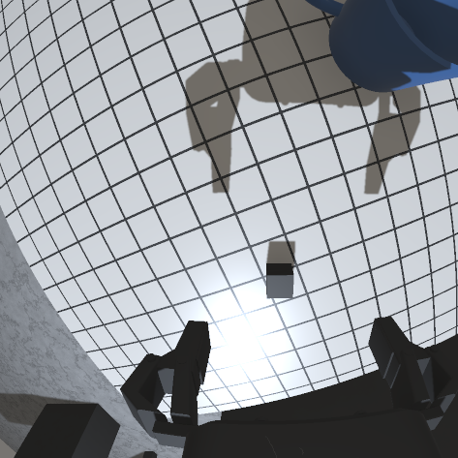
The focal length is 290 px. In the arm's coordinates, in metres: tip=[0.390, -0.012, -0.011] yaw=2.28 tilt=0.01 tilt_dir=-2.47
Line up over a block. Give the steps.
Block: pixel (279, 281)
Spot straight below the gripper: (285, 285)
Gap right in the picture ≈ -0.005 m
Gap up in the picture ≈ 0.004 m
Picture right, in the arm's axes = (cos(yaw), sin(yaw)) = (cos(2.28), sin(2.28)) = (-0.651, 0.759)
Picture up, in the arm's axes = (-sin(yaw), cos(yaw)) = (-0.759, -0.651)
Move = gap right · picture right + gap up · picture up = -0.005 · (-0.651, 0.759) + 0.004 · (-0.759, -0.651) = (0.000, -0.006) m
Target = tip + move = (0.390, -0.012) + (0.000, -0.006) = (0.390, -0.018) m
Distance to move = √(0.000² + (-0.006)²) = 0.006 m
Lined up to begin with (within 0.02 m)? 0.006 < 0.02, so yes
